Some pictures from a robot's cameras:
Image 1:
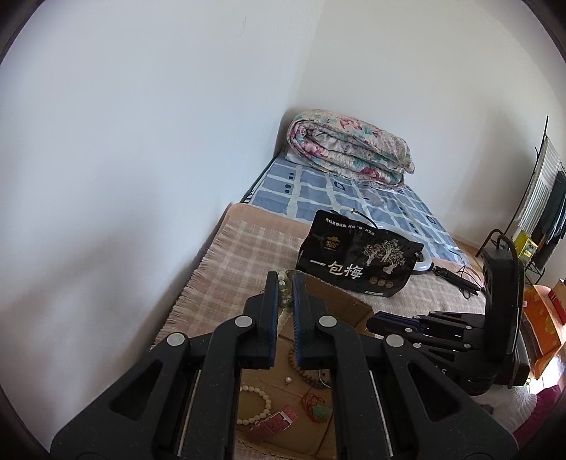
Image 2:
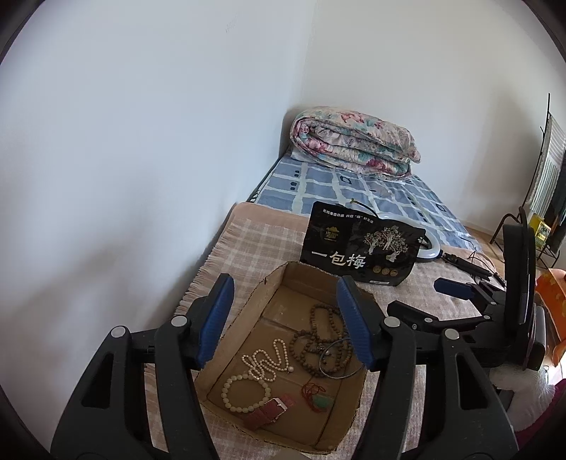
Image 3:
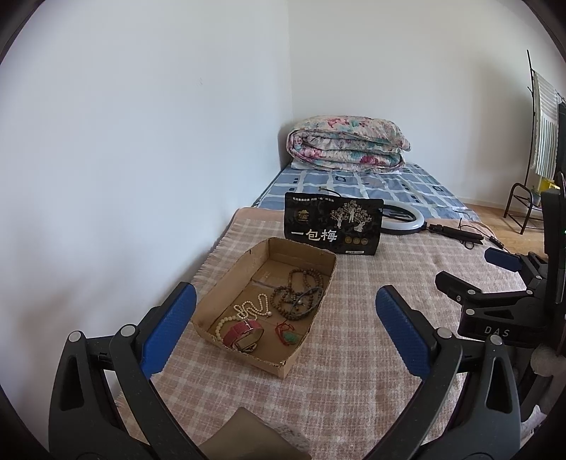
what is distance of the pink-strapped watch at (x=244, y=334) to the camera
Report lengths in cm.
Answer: 28.1 centimetres
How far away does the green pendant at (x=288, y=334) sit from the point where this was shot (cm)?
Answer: 32.4 centimetres
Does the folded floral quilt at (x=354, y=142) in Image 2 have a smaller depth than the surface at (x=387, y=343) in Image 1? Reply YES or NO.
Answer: NO
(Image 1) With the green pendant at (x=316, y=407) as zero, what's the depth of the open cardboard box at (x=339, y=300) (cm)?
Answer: 12.6 centimetres
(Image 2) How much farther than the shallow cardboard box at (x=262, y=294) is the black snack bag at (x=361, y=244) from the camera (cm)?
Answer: 8.1 centimetres
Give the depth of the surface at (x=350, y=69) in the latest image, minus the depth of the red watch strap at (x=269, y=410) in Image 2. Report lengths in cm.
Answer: 113.5 centimetres
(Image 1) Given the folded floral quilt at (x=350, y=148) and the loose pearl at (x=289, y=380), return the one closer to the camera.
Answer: the loose pearl
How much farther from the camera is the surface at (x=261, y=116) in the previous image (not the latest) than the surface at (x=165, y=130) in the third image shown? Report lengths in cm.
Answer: 28.6 centimetres
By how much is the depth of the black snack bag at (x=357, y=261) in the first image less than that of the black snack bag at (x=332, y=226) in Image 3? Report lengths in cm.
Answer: 11.1 centimetres
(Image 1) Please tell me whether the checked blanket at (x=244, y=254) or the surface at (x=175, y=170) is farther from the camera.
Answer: the checked blanket at (x=244, y=254)
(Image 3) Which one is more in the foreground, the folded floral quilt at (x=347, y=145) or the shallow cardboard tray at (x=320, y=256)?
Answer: the shallow cardboard tray
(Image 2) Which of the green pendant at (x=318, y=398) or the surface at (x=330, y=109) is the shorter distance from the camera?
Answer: the green pendant at (x=318, y=398)
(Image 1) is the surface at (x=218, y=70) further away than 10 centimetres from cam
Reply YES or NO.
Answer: YES
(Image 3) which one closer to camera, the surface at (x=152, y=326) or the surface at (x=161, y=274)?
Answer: the surface at (x=152, y=326)
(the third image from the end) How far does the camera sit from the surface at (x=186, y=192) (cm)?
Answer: 30.3 centimetres
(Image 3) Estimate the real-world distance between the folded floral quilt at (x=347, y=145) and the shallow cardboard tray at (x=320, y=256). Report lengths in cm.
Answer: 93.9 centimetres
